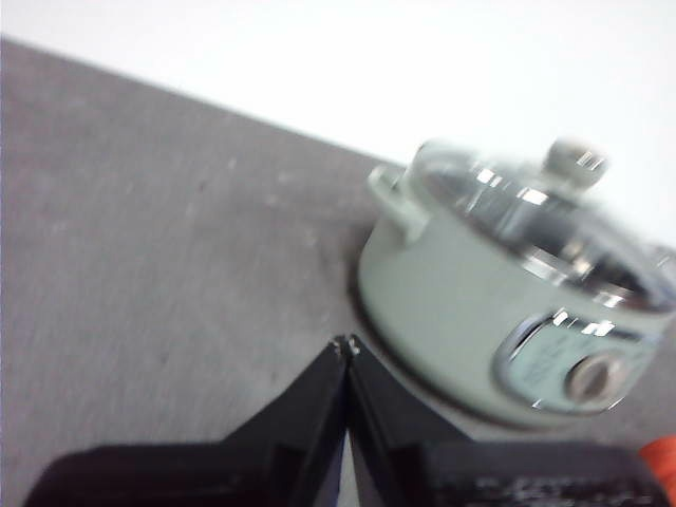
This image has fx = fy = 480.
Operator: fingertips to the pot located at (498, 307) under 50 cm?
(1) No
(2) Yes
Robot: 2
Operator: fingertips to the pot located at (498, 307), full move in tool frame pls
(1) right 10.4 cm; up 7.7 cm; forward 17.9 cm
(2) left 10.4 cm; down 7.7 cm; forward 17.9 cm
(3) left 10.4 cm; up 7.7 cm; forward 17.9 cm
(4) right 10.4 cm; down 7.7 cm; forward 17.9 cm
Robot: 4
